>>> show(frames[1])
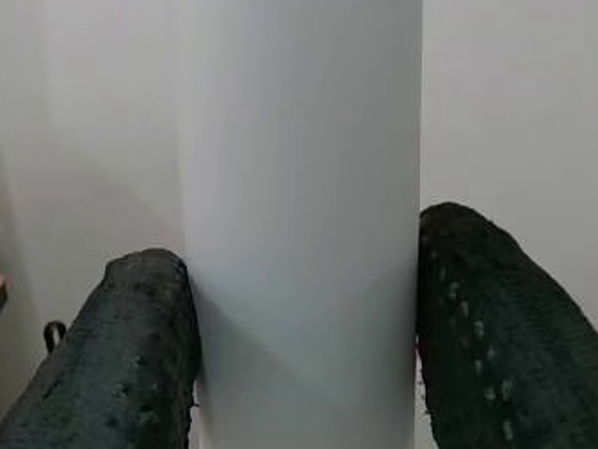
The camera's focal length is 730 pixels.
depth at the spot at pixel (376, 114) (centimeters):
8
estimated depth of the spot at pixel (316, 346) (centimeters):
9
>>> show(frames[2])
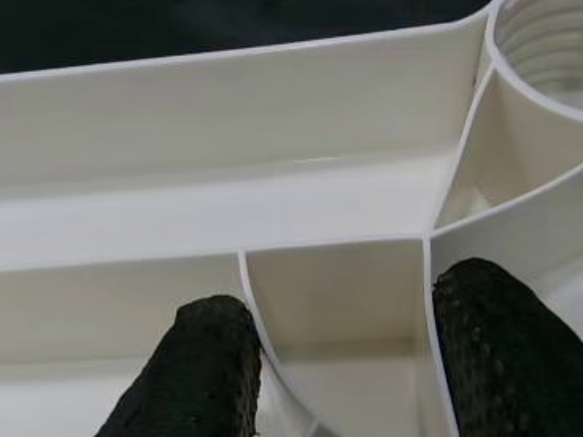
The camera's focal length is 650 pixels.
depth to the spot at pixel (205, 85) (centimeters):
14
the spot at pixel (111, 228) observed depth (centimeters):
15
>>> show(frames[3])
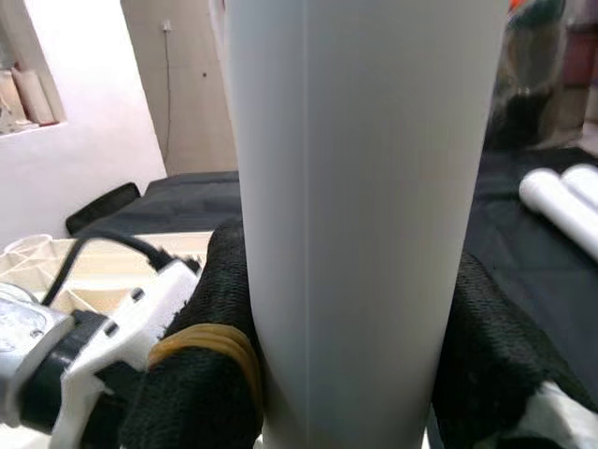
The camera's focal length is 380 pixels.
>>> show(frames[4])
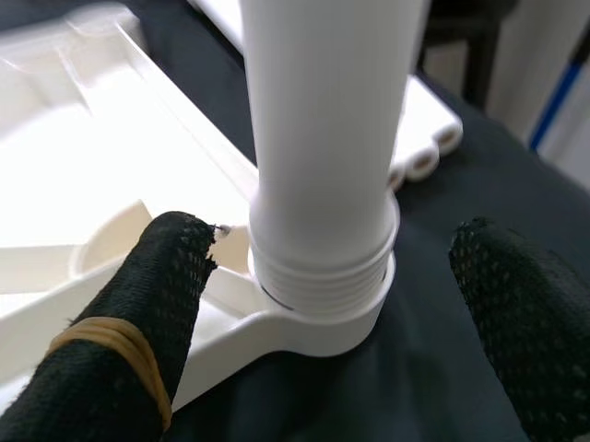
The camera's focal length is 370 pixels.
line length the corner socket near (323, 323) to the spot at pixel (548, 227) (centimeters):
15
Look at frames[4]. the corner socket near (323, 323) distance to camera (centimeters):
13
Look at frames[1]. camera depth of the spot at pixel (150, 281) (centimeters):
8
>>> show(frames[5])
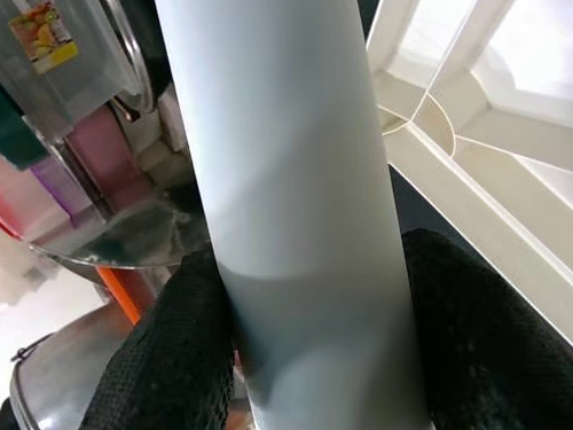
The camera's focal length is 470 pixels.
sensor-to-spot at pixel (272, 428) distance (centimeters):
8
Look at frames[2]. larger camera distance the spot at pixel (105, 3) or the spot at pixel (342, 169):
spot at pixel (105, 3)
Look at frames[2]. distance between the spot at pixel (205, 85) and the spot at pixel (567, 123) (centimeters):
7
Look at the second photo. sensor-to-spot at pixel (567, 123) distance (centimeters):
11
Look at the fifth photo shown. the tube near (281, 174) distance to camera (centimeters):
7
